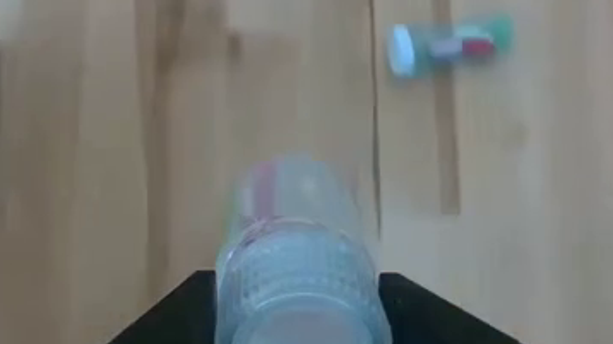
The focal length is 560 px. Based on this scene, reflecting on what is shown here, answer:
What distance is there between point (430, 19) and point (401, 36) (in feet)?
0.112

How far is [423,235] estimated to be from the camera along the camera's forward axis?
30.9 cm

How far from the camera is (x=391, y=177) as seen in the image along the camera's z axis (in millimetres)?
316

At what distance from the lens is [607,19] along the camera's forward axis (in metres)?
0.336

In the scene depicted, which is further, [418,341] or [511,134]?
[511,134]

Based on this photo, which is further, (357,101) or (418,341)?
(357,101)

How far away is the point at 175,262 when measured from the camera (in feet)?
0.995

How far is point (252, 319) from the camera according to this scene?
90 millimetres

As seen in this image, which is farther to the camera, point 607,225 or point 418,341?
point 607,225

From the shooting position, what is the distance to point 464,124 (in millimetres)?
322

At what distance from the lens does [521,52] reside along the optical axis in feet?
1.087

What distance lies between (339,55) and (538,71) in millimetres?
111

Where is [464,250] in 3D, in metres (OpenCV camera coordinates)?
(0.084, 0.043, 0.308)

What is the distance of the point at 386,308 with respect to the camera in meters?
0.096

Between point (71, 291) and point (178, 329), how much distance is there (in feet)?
0.833

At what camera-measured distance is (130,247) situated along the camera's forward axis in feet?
0.999

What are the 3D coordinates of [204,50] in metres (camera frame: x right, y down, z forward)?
(-0.061, -0.072, 0.329)

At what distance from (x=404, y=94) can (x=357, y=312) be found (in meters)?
0.248

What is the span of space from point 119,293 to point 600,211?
0.266m

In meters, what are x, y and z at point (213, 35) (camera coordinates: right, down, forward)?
(-0.056, -0.081, 0.331)

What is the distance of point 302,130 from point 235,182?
0.158 ft
